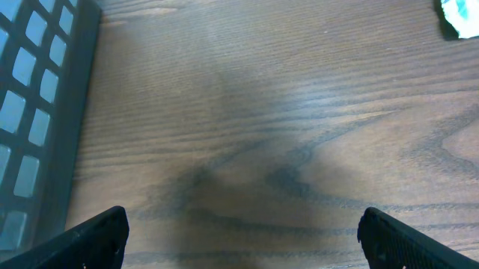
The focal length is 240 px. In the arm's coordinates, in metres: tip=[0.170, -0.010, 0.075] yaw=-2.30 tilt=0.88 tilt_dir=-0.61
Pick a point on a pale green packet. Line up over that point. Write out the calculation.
Pale green packet: pixel (456, 15)
Spot straight below the gripper: (255, 230)
Offset right in the image ≈ 0.186 m
Offset up in the image ≈ 0.184 m
Image right, in the arm's axes = (cos(yaw), sin(yaw)) = (cos(-2.30), sin(-2.30)) = (-0.666, -0.746)
Image up, in the arm's axes = (-sin(yaw), cos(yaw)) = (0.746, -0.666)
Move = offset right × image right + offset up × image up = 0.186 × (-0.666, -0.746) + 0.184 × (0.746, -0.666) = (0.013, -0.261) m
Target = tip + move = (0.170, -0.010) + (0.013, -0.261) = (0.183, -0.271) m
Length of the move = √(0.013² + (-0.261)²) = 0.261 m
Already lined up (within 0.02 m)? 0.261 ≥ 0.02, so no
